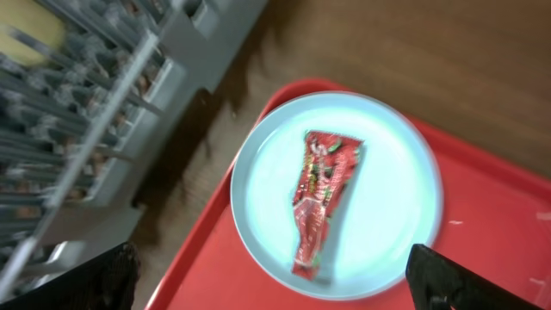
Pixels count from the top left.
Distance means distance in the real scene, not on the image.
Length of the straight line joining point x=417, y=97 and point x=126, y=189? ~304 millimeters.
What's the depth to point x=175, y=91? ~272 millimeters.
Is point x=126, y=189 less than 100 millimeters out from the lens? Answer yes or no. No.
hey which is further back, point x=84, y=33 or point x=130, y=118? Point x=84, y=33.
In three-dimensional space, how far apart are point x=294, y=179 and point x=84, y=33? ~318 millimeters.
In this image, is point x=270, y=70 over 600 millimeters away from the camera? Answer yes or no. No.
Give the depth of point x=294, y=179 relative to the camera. ~279 millimeters.
